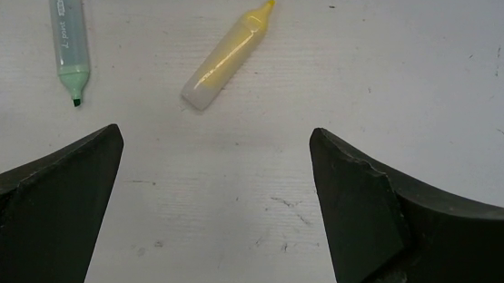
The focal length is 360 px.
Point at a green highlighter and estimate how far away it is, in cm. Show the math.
Pixel: (69, 30)
Edges: (53, 42), (85, 38)
Size in pixels = sqrt((85 - 53)**2 + (42 - 38)**2) = 32 px
Physical size ~ 2.3 cm
Distance = focal length * physical size / size in pixels = 360 * 2.3 / 32 = 25.9 cm
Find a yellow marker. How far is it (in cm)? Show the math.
Pixel: (232, 51)
Edges: (190, 103), (274, 0)
Size in pixels = sqrt((274 - 190)**2 + (103 - 0)**2) = 133 px
Physical size ~ 10.4 cm
Distance = focal length * physical size / size in pixels = 360 * 10.4 / 133 = 28.2 cm
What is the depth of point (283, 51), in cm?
28.6
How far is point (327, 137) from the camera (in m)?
0.13
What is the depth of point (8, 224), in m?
0.08
